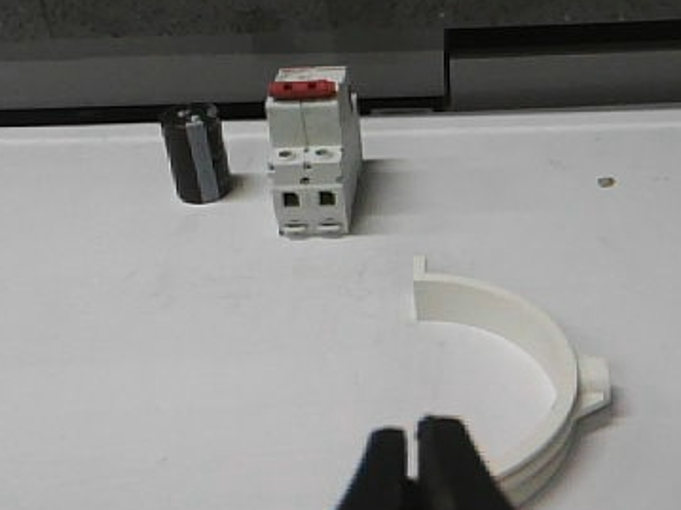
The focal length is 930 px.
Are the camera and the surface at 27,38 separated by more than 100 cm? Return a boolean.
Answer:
False
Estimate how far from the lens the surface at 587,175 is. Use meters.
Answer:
0.48
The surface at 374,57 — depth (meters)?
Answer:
0.56
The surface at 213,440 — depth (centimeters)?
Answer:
35
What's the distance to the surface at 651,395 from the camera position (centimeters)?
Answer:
34
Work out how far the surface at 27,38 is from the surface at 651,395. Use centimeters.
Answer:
41
